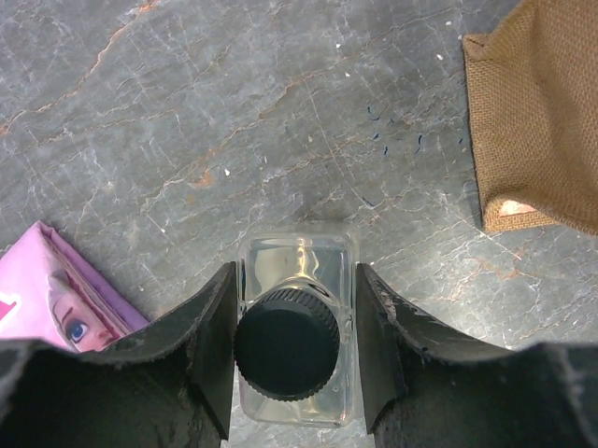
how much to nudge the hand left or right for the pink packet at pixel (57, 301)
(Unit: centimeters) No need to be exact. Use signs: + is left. +18
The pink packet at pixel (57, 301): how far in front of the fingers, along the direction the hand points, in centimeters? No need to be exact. 5
